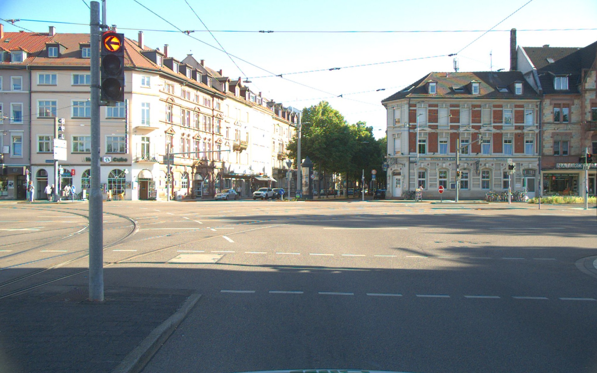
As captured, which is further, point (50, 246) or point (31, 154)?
point (31, 154)

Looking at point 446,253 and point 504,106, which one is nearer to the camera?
point 446,253

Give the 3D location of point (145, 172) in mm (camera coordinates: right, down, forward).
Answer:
(-17997, -1192, 57322)

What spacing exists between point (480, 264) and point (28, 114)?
5919 cm

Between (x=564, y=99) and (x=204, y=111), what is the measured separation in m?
46.0

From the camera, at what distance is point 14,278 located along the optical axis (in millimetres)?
7586

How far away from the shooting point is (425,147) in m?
58.1

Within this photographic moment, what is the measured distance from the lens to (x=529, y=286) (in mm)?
7831

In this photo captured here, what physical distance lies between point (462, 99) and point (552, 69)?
12415 mm

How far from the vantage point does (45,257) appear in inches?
387

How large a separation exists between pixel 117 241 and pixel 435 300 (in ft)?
28.3

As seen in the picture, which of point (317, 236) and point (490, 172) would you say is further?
point (490, 172)

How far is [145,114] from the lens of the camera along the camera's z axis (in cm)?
5785

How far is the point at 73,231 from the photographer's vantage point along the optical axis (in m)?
15.2

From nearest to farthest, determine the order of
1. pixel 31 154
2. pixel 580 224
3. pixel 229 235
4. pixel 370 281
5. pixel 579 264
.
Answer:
pixel 370 281 → pixel 579 264 → pixel 229 235 → pixel 580 224 → pixel 31 154

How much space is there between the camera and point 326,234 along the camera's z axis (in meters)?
15.0

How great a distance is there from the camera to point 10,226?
16816 mm

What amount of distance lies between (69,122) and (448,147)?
43.5 meters

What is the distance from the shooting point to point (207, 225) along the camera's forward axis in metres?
17.4

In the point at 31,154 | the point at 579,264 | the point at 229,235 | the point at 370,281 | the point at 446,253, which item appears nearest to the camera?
the point at 370,281

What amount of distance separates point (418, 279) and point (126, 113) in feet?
177

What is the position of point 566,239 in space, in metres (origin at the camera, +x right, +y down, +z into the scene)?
(7.54, 1.52, 14.40)

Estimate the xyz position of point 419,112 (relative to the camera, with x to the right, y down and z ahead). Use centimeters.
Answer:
(1346, -782, 5812)
